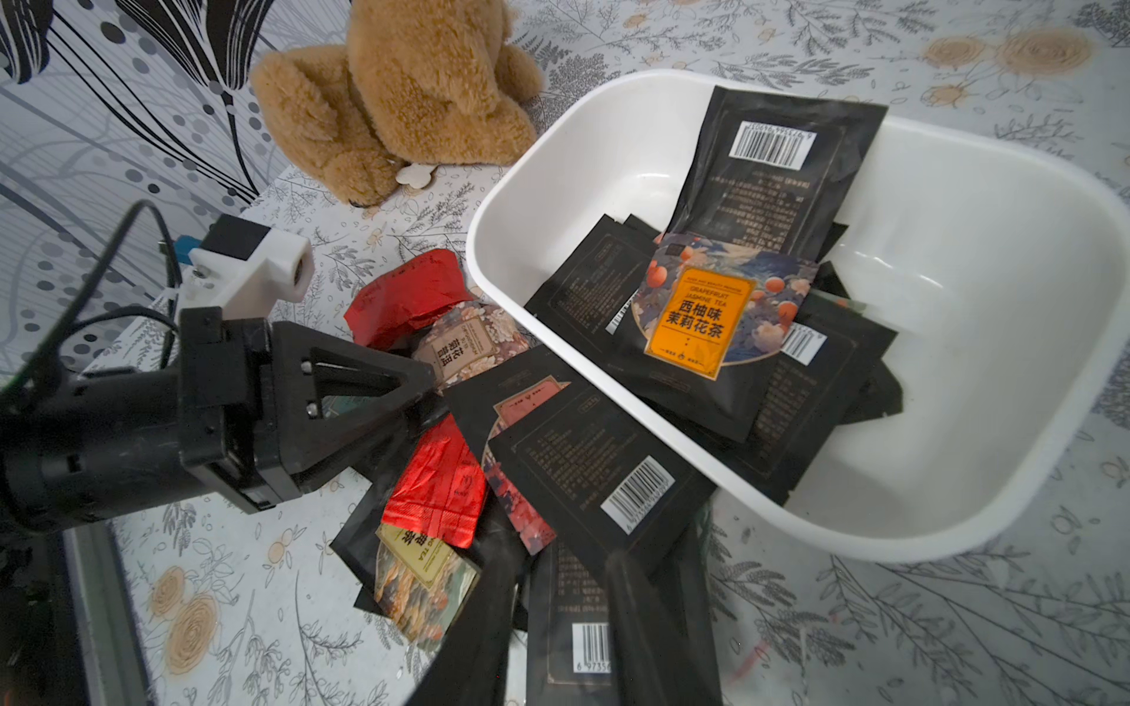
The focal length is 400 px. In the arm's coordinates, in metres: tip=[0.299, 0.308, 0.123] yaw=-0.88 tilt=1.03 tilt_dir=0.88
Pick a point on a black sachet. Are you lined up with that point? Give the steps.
Black sachet: pixel (577, 648)
Going straight down, the gripper lands at: (629, 592)
Gap right in the picture ≈ -0.020 m
Gap up in the picture ≈ -0.020 m
Picture right, in the arm's axes = (cos(yaw), sin(yaw)) = (cos(-0.88), sin(-0.88)) = (0.637, -0.771)
Picture up, in the arm's axes = (-sin(yaw), cos(yaw)) = (0.771, 0.637)
Move = gap right × picture right + gap up × picture up = -0.020 × (0.637, -0.771) + (-0.020) × (0.771, 0.637) = (-0.028, 0.003) m
New position = tip + move = (0.299, 0.308) + (-0.028, 0.003) = (0.271, 0.311) m
Length of the move = √((-0.028)² + 0.003²) = 0.028 m
Lined up (within 0.02 m)? 0.028 ≥ 0.02, so no
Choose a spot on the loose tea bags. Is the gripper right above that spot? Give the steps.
Loose tea bags: pixel (599, 477)
Going straight down, the gripper lands at: (629, 592)
Gap right in the picture ≈ -0.005 m
Gap up in the picture ≈ 0.042 m
Picture right, in the arm's axes = (cos(yaw), sin(yaw)) = (cos(-0.88), sin(-0.88)) = (0.637, -0.771)
Picture up, in the arm's axes = (-sin(yaw), cos(yaw)) = (0.771, 0.637)
Move = gap right × picture right + gap up × picture up = -0.005 × (0.637, -0.771) + 0.042 × (0.771, 0.637) = (0.029, 0.031) m
New position = tip + move = (0.299, 0.308) + (0.029, 0.031) = (0.328, 0.339) m
Length of the move = √(0.029² + 0.031²) = 0.042 m
Lined up (within 0.02 m)? 0.042 ≥ 0.02, so no
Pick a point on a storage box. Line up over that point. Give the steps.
Storage box: pixel (1008, 378)
Going straight down, the gripper lands at: (629, 592)
Gap right in the picture ≈ 0.152 m
Gap up in the picture ≈ 0.064 m
Picture right, in the arm's axes = (cos(yaw), sin(yaw)) = (cos(-0.88), sin(-0.88)) = (0.637, -0.771)
Picture up, in the arm's axes = (-sin(yaw), cos(yaw)) = (0.771, 0.637)
Move = gap right × picture right + gap up × picture up = 0.152 × (0.637, -0.771) + 0.064 × (0.771, 0.637) = (0.146, -0.076) m
New position = tip + move = (0.299, 0.308) + (0.146, -0.076) = (0.445, 0.232) m
Length of the move = √(0.146² + (-0.076)²) = 0.165 m
Already lined up (within 0.02 m)? 0.165 ≥ 0.02, so no
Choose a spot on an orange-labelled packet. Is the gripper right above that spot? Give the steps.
Orange-labelled packet: pixel (696, 324)
Going straight down, the gripper lands at: (629, 592)
Gap right in the picture ≈ 0.047 m
Gap up in the picture ≈ 0.105 m
Picture right, in the arm's axes = (cos(yaw), sin(yaw)) = (cos(-0.88), sin(-0.88)) = (0.637, -0.771)
Picture up, in the arm's axes = (-sin(yaw), cos(yaw)) = (0.771, 0.637)
Move = gap right × picture right + gap up × picture up = 0.047 × (0.637, -0.771) + 0.105 × (0.771, 0.637) = (0.111, 0.031) m
New position = tip + move = (0.299, 0.308) + (0.111, 0.031) = (0.410, 0.339) m
Length of the move = √(0.111² + 0.031²) = 0.115 m
Lined up (within 0.02 m)? 0.115 ≥ 0.02, so no
